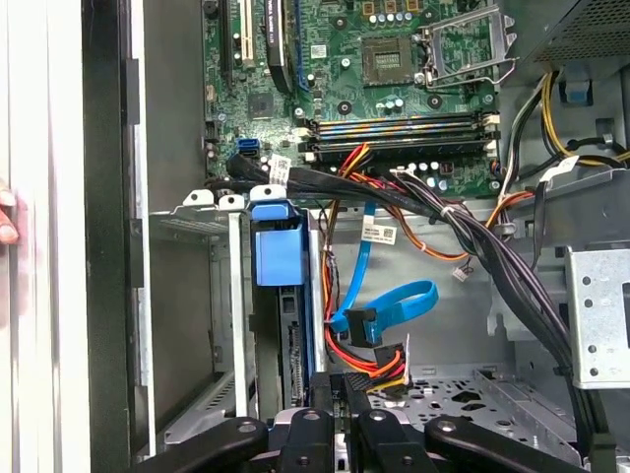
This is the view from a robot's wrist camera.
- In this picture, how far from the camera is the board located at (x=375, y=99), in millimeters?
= 327
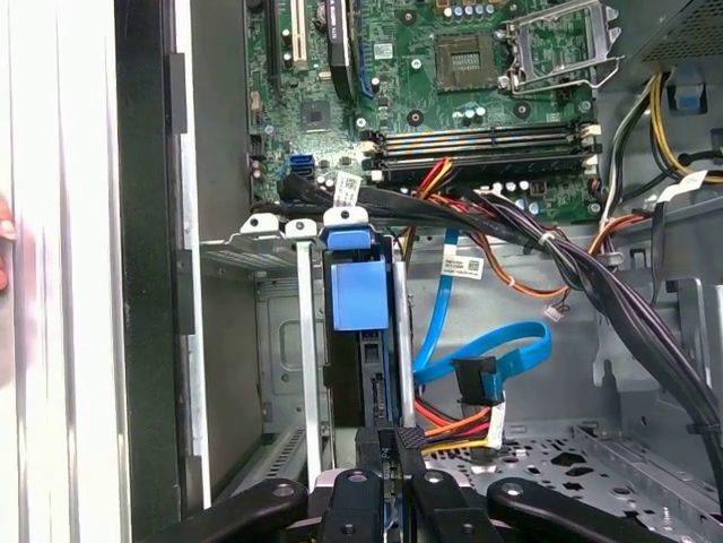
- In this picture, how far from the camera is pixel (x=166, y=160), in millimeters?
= 164
